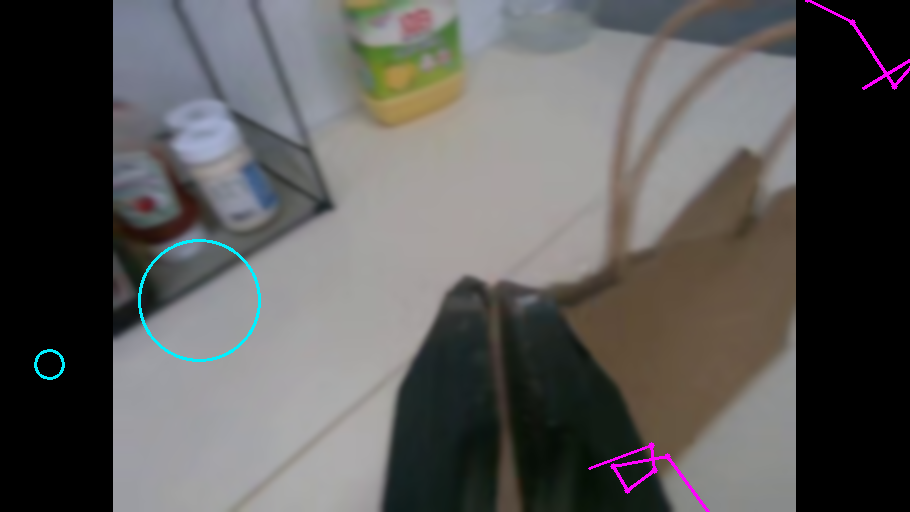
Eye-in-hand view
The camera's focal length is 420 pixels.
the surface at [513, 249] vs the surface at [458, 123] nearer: The surface at [513, 249]
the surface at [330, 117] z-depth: 60 cm
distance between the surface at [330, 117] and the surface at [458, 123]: 19 cm
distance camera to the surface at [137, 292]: 34 cm
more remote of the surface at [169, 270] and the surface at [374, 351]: The surface at [169, 270]
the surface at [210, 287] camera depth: 38 cm
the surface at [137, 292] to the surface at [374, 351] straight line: 21 cm
